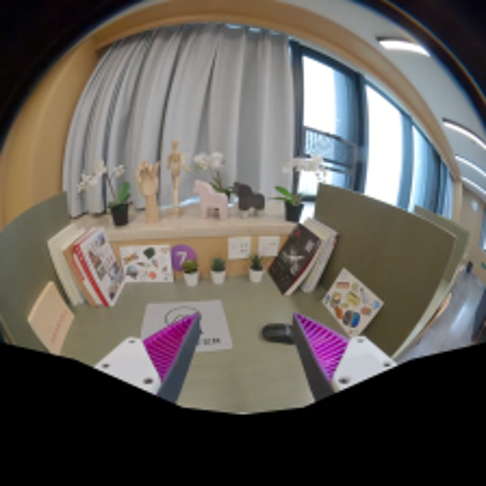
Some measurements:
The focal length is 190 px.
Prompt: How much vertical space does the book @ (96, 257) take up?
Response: ~8.8 in.

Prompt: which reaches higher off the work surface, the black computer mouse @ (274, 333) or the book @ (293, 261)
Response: The book.

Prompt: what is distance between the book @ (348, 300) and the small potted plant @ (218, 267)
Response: ~18.4 in.

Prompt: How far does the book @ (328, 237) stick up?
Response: ~9.1 in.

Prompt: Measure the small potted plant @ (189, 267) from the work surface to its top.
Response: ~3.4 in.

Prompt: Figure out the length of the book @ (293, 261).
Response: ~9.4 in.

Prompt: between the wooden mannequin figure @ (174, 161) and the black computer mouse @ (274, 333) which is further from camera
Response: The wooden mannequin figure.

